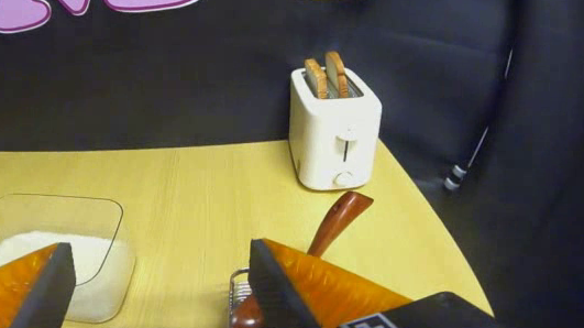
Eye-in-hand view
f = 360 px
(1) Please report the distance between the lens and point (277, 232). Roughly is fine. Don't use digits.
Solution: Fifty-two centimetres.
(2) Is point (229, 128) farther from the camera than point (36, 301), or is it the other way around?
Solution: Point (229, 128).
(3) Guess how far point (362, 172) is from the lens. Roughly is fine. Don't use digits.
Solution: Fifty-eight centimetres.
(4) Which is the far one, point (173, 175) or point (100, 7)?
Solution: Point (173, 175).
